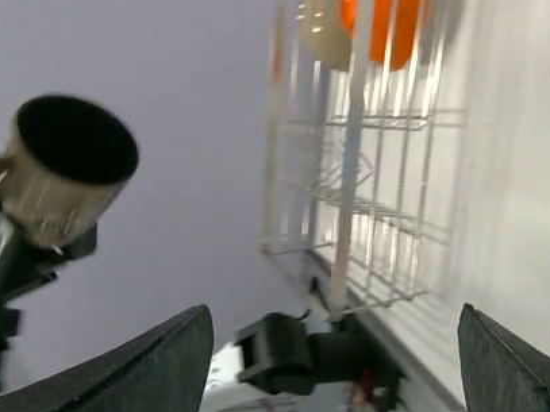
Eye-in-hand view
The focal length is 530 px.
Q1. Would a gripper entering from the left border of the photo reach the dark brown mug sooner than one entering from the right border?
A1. yes

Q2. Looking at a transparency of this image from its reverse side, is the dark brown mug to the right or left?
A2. right

